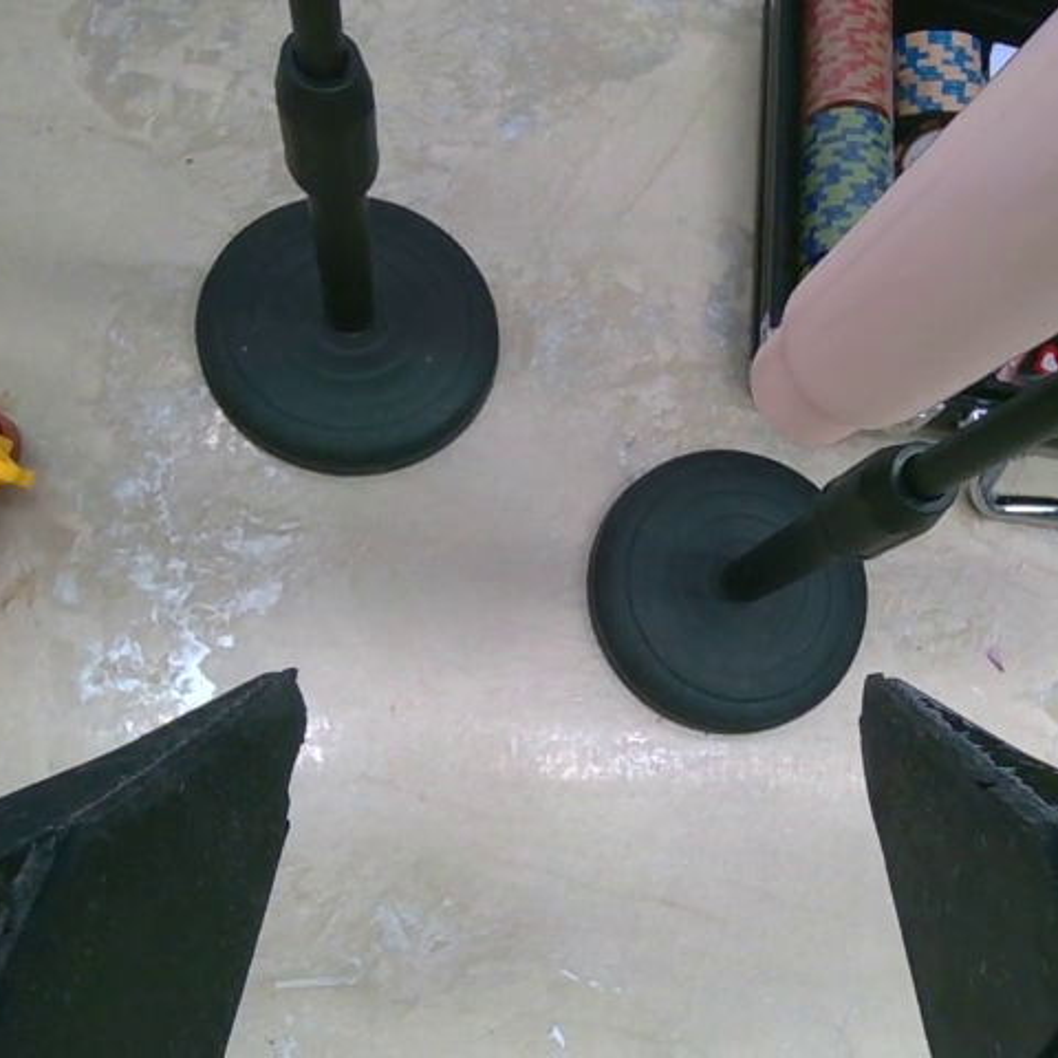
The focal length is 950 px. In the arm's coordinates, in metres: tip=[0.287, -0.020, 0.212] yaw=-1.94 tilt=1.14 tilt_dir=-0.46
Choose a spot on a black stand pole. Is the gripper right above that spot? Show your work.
Black stand pole: at (347, 329)
Spot straight below the gripper: (483, 764)
Offset right in the picture ≈ -0.059 m
Offset up in the picture ≈ 0.149 m
Picture right, in the arm's axes = (cos(yaw), sin(yaw)) = (cos(-1.94), sin(-1.94)) = (-0.361, -0.933)
Picture up, in the arm's axes = (-sin(yaw), cos(yaw)) = (0.933, -0.361)
Move = offset right × picture right + offset up × picture up = -0.059 × (-0.361, -0.933) + 0.149 × (0.933, -0.361) = (0.160, 0.001) m
New position = tip + move = (0.287, -0.020) + (0.160, 0.001) = (0.447, -0.019) m
Length of the move = √(0.160² + 0.001²) = 0.160 m
Lined up (within 0.02 m)? 0.160 ≥ 0.02, so no
